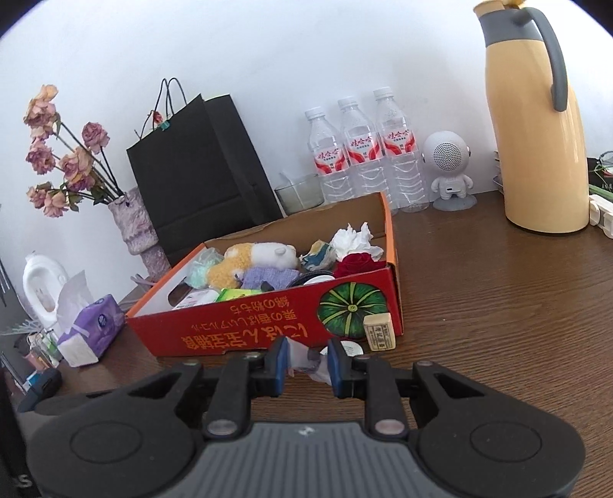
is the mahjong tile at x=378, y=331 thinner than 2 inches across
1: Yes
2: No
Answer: 1
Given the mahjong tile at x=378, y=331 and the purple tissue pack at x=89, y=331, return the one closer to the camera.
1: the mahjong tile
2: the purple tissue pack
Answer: 1
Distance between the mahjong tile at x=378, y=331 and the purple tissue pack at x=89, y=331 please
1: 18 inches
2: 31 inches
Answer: 1
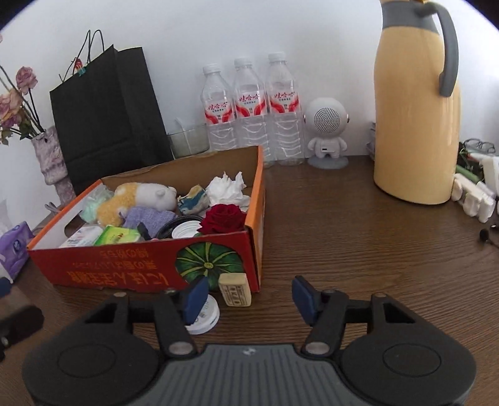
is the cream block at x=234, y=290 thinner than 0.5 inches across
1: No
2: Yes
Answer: 1
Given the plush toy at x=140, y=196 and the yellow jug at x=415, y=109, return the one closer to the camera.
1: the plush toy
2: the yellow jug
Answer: 2
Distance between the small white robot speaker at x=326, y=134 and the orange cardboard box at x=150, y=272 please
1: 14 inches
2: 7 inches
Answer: 1
